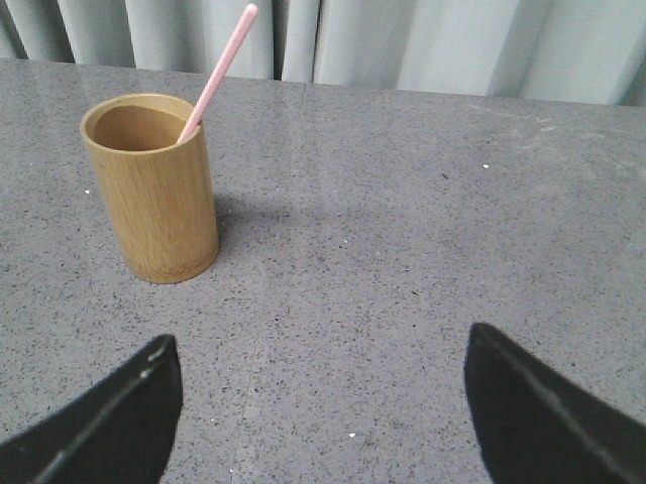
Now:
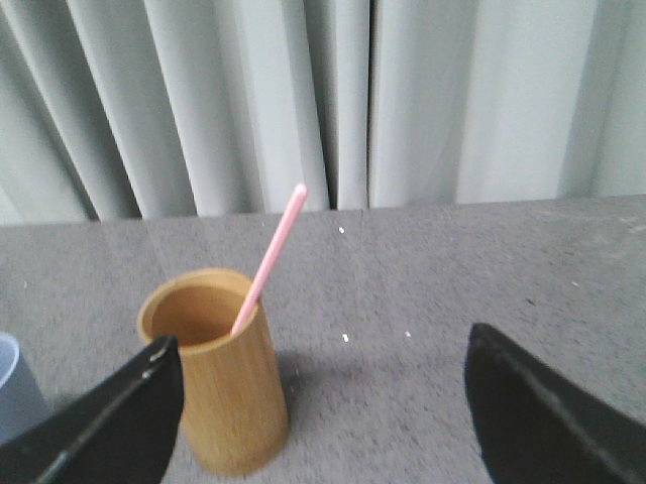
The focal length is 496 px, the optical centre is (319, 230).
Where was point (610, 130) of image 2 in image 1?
[543, 36]
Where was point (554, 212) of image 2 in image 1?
[480, 107]
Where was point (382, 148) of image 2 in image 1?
[332, 20]
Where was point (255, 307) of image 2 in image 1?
[197, 126]
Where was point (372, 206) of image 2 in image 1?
[316, 81]
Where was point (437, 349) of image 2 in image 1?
[358, 204]
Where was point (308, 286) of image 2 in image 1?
[246, 144]
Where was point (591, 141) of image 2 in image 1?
[525, 44]
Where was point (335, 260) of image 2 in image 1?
[274, 124]
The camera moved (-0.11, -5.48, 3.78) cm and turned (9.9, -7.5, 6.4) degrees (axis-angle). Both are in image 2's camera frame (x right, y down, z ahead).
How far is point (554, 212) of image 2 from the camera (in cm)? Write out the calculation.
In image 1: (480, 107)
Lens distortion: small
With the camera's turn undone = (480, 107) rotated by (-9.9, 7.5, -6.4) degrees = (538, 170)
Parallax in y = 170 − 212 = -42 px
Pixels from centre = 170 − 230 = -60 px
Depth = (focal length × move down − pixels from centre × move ahead) / parallax = (496 × (-5.48) − (-60) × 3.78) / (-42) = (-2718.08 − (-226.8)) / (-42) = -2491.28 / (-42) = 59.3 cm
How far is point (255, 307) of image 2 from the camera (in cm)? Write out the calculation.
In image 1: (197, 126)
Lens distortion: small
With the camera's turn undone = (197, 126) rotated by (-9.9, 7.5, -6.4) degrees = (260, 225)
Parallax in y = 225 − 307 = -82 px
Pixels from centre = 225 − 230 = -5 px
Depth = (focal length × move down − pixels from centre × move ahead) / parallax = (496 × (-5.48) − (-5) × 3.78) / (-82) = (-2718.08 − (-18.9)) / (-82) = -2699.18 / (-82) = 32.9 cm
